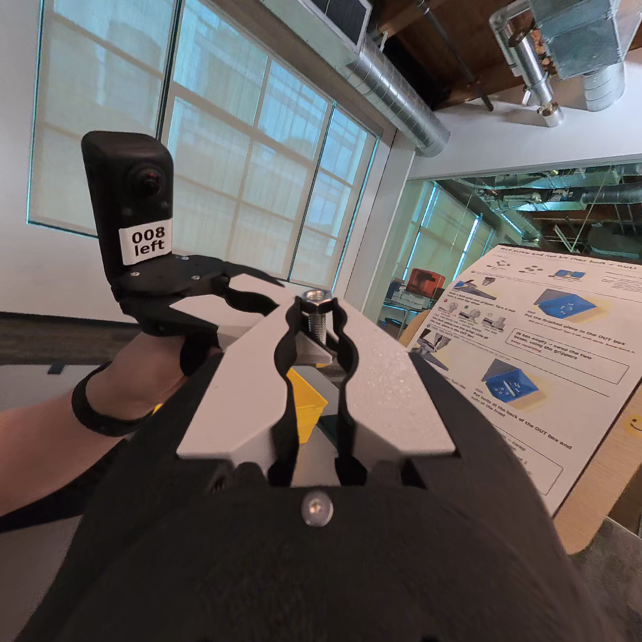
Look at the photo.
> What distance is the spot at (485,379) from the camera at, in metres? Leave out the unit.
0.42
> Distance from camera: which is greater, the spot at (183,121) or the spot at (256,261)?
spot at (256,261)
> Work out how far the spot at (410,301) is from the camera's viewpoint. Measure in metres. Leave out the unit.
3.69
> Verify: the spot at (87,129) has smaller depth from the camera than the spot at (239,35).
Yes
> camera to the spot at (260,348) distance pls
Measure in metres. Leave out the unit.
0.10
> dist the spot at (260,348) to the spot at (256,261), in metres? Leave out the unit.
3.17
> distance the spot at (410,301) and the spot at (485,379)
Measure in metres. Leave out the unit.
3.43
